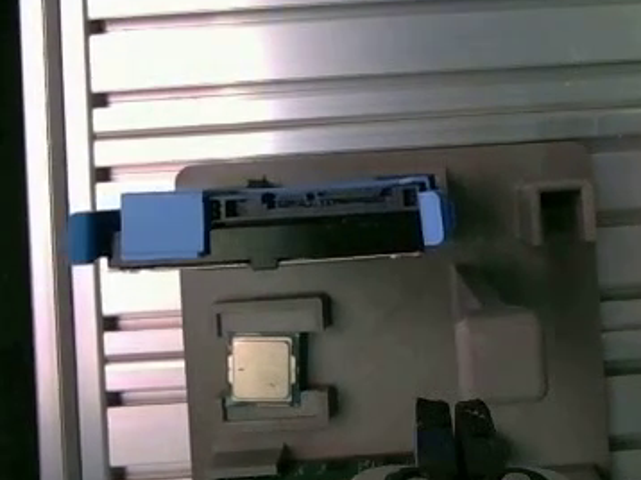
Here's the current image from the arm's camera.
Prompt: Tell me how wide the processor chip @ (262, 360) is.
Response: 3.4 cm.

Prompt: Where along the depth axis is the processor chip @ (262, 360), counting from the camera?
Response: 35.4 cm.

